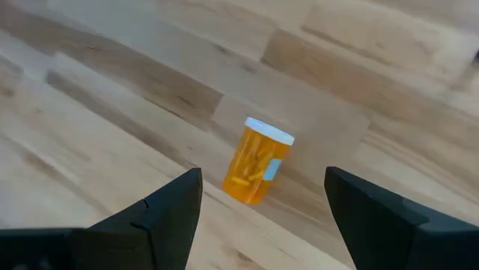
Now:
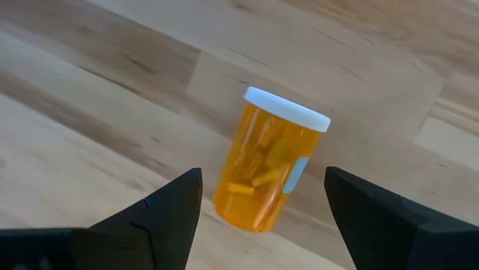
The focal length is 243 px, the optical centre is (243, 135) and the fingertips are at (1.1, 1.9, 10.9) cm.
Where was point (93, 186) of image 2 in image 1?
[145, 177]
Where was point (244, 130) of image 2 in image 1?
[242, 143]
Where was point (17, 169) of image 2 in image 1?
[97, 162]
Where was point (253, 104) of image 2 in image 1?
[249, 127]
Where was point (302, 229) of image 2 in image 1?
[277, 210]
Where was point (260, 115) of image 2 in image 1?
[252, 134]
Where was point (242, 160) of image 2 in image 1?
[241, 162]
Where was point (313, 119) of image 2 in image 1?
[283, 137]
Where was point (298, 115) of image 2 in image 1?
[275, 135]
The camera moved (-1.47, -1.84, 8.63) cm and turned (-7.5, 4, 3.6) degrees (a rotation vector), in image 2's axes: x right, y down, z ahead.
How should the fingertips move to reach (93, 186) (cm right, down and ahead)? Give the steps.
In image 1: (145, 177)
Lens distortion: small
Corrected for the turn = (145, 177) rotated by (7.5, -4, -3.6) degrees = (128, 152)
Shift in x = 128 − 93 = 35 px
Pixels from centre = 128 − 243 = -115 px
Depth = (focal length × move right − pixels from centre × move ahead) / shift = (243 × (-1.47) − (-115) × 8.63) / 35 = (-357.21 − (-992.45)) / 35 = 635.24 / 35 = 18.1 cm
Right of the camera ≈ -11.4 cm
Down from the camera ≈ 3.8 cm
Offset = (right, down, depth) − fingertips = (-11.4, 3.8, 18.1) − (1.1, 1.9, 10.9) = (-12.5, 1.9, 7.2) cm
Is that point where the fingertips would close? no
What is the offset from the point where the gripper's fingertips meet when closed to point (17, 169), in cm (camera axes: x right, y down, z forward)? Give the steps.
In image 1: (97, 162)
Lens distortion: small
Corrected for the turn = (97, 162) rotated by (7.5, -4, -3.6) degrees = (75, 141)
Shift in x = 75 − 17 = 58 px
Pixels from centre = 75 − 243 = -168 px
Depth = (focal length × move right − pixels from centre × move ahead) / shift = (243 × (-1.47) − (-168) × 8.63) / 58 = (-357.21 − (-1449.84)) / 58 = 1092.63 / 58 = 18.8 cm
Right of the camera ≈ -17.7 cm
Down from the camera ≈ 2.7 cm
Offset = (right, down, depth) − fingertips = (-17.7, 2.7, 18.8) − (1.1, 1.9, 10.9) = (-18.8, 0.8, 7.9) cm
Is that point where the fingertips would close? no
